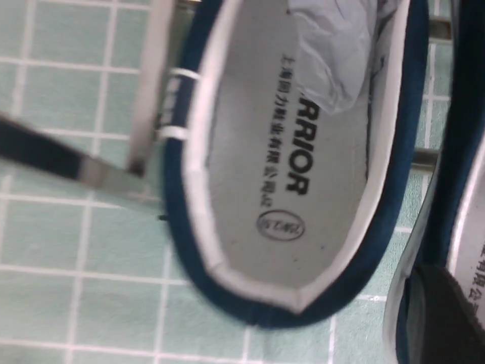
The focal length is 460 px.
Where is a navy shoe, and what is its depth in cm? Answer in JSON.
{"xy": [286, 173], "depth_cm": 17.2}
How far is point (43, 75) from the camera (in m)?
0.28
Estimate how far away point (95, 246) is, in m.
0.26
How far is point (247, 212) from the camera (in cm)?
16.8
